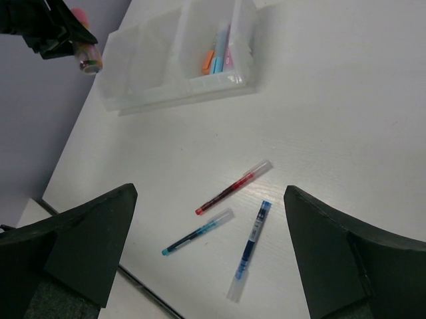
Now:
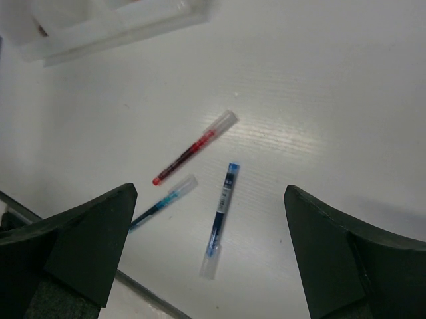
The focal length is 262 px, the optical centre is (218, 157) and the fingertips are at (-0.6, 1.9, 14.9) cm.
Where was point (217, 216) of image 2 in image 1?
[248, 244]
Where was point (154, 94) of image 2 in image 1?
[206, 142]
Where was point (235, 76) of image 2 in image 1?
[273, 134]
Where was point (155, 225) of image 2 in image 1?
[192, 249]
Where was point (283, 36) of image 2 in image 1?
[314, 108]
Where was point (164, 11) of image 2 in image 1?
[225, 83]
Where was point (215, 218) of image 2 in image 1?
[247, 245]
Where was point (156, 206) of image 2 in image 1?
[195, 232]
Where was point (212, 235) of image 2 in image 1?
[242, 260]
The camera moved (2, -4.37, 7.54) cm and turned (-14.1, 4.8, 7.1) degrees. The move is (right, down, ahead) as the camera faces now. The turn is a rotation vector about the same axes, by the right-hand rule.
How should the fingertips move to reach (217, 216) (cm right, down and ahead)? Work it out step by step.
Match in image 1: (248, 244)
Lens distortion: small
Corrected for the turn = (248, 244) rotated by (14.1, -4.8, -7.1) degrees = (231, 174)
Shift in y = 174 - 216 = -42 px
Pixels from centre = 174 - 157 = 17 px
Depth = (focal length * move down - pixels from centre * move ahead) / shift = (262 * (-4.37) - 17 * 7.54) / (-42) = (-1144.94 - 128.18) / (-42) = -1273.12 / (-42) = 30.3 cm
Right of the camera = (x - centre x) * depth / focal length = (217 - 218) * 30.3 / 262 = -0.1 cm
Down from the camera = (y - centre y) * depth / focal length = (216 - 157) * 30.3 / 262 = 6.8 cm
From the fingertips = (right, down, depth) - fingertips = (-0.1, 6.8, 30.3) - (-0.6, 1.9, 14.9) = (0.5, 4.9, 15.4) cm
Would the fingertips close on that exact spot? no
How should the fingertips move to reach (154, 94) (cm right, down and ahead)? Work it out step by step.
Match in image 1: (206, 142)
Lens distortion: small
Corrected for the turn = (206, 142) rotated by (14.1, -4.8, -7.1) degrees = (177, 78)
Shift in x = 177 - 154 = 23 px
Pixels from centre = 177 - 218 = -41 px
Depth = (focal length * move right - pixels from centre * move ahead) / shift = (262 * 2 - (-41) * 7.54) / 23 = (524 - (-309.14)) / 23 = 833.14 / 23 = 36.2 cm
Right of the camera ≈ -9.0 cm
Down from the camera ≈ -8.8 cm
From the fingertips = (right, down, depth) - fingertips = (-9.0, -8.8, 36.2) - (-0.6, 1.9, 14.9) = (-8.4, -10.7, 21.3) cm
Would the fingertips close on that exact spot? no
